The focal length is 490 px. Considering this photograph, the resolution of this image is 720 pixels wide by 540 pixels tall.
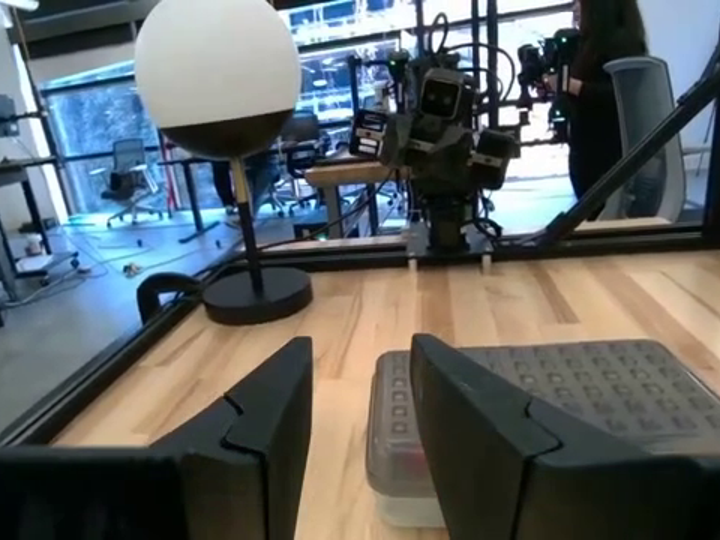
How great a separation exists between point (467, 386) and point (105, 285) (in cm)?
387.2

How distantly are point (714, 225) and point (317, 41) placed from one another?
377.0 cm

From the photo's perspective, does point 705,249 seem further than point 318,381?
Yes

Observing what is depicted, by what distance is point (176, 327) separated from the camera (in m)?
0.612

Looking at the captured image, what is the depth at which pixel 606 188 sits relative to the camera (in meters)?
0.680

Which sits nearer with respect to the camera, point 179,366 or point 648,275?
point 179,366

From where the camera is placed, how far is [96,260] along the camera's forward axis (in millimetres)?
3931

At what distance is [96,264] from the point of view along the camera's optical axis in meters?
3.835

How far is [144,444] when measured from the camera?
15.43 inches

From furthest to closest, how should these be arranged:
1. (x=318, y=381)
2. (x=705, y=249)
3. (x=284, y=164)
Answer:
(x=284, y=164) > (x=705, y=249) > (x=318, y=381)

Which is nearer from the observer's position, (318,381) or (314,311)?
(318,381)

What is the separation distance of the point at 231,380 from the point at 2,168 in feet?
13.222

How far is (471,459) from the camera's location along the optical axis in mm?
75

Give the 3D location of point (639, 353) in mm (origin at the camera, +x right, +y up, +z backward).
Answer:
(186, -56, -338)

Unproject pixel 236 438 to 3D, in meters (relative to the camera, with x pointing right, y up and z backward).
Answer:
(-0.016, -0.021, -0.060)

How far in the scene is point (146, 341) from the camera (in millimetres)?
561

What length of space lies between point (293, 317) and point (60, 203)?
4.931 metres

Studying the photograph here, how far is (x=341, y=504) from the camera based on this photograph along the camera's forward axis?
312 mm

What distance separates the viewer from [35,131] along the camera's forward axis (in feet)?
13.635

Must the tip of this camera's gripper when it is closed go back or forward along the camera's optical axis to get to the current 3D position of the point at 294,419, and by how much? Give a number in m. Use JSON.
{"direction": "back", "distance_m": 0.032}

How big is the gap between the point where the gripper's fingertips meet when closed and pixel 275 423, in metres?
0.047

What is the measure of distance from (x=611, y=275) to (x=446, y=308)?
0.714 ft

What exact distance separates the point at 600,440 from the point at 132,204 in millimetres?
4945

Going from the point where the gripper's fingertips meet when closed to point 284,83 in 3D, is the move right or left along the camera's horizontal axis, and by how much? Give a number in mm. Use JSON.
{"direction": "left", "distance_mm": 81}

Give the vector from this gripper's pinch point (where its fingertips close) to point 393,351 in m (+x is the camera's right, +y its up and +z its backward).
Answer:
(0.024, -0.042, -0.264)

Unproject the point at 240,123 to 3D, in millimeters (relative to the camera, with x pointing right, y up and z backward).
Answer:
(-124, 152, -497)

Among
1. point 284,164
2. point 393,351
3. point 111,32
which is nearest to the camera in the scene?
point 393,351
